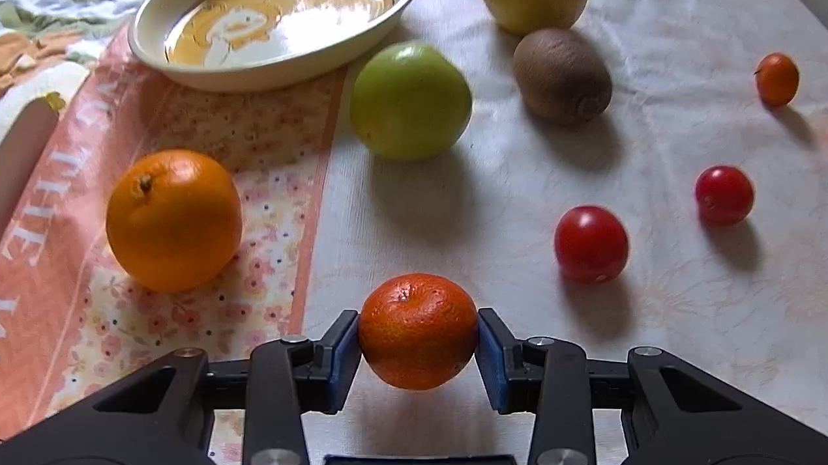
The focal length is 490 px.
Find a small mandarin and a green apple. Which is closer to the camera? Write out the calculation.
Small mandarin: at (419, 332), depth ≈ 13.0 cm
Green apple: at (410, 100), depth ≈ 20.8 cm
Compare the depths: 13.0 < 20.8
Answer: small mandarin
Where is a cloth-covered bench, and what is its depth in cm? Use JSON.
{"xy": [658, 32], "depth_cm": 31.6}
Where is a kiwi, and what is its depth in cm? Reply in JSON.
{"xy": [562, 75], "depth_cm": 23.4}
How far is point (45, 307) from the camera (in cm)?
18.2
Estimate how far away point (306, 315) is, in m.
0.19
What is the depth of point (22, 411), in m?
0.15
